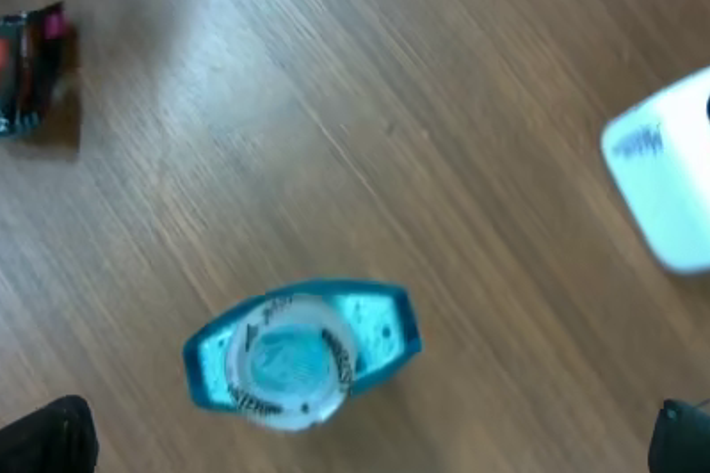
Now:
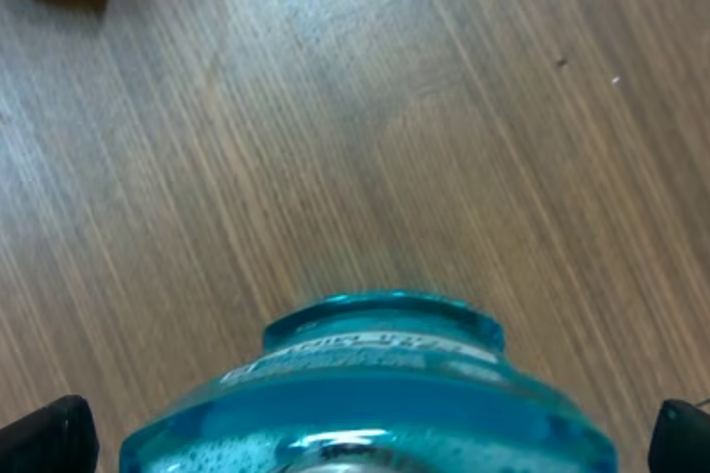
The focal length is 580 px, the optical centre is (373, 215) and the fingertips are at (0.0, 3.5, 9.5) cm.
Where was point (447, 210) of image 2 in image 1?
[335, 236]
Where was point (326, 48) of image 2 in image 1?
[236, 144]
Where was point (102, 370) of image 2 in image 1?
[114, 393]
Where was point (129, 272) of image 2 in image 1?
[123, 320]
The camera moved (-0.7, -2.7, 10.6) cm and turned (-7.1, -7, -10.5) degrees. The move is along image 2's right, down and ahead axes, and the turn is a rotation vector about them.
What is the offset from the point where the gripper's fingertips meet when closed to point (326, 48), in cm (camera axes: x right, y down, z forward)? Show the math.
In image 1: (236, 144)
Lens distortion: small
Corrected for the turn = (236, 144) rotated by (7.1, 7, 10.5) degrees = (328, 54)
Parallax in y = 54 - 48 = 6 px, too small to triangulate
Depth by eye ≈ 21.4 cm
Right of the camera = (x - centre x) * depth / focal length = (326 - 373) * 21.4 / 580 = -1.7 cm
Down from the camera = (y - centre y) * depth / focal length = (48 - 215) * 21.4 / 580 = -6.2 cm
Offset = (right, down, depth) - fingertips = (-1.7, -6.2, 21.4) - (0.0, 3.5, 9.5) = (-1.7, -9.7, 11.9) cm
Between the fingers? no
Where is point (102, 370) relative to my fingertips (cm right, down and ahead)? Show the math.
In image 1: (114, 393)
Lens distortion: small
Corrected for the turn = (114, 393) rotated by (7.1, 7, 10.5) degrees = (180, 271)
Parallax in y = 271 - 370 = -99 px
Pixels from centre = 271 - 215 = 56 px
Depth = (focal length * move down - pixels from centre * move ahead) / parallax = (580 * (-2.7) - 56 * 10.6) / (-99) = (-1566 - 593.6) / (-99) = -2159.6 / (-99) = 21.8 cm
Right of the camera = (x - centre x) * depth / focal length = (102 - 373) * 21.8 / 580 = -10.2 cm
Down from the camera = (y - centre y) * depth / focal length = (370 - 215) * 21.8 / 580 = 5.8 cm
Offset = (right, down, depth) - fingertips = (-10.2, 5.8, 21.8) - (0.0, 3.5, 9.5) = (-10.2, 2.3, 12.3) cm
Between the fingers? no
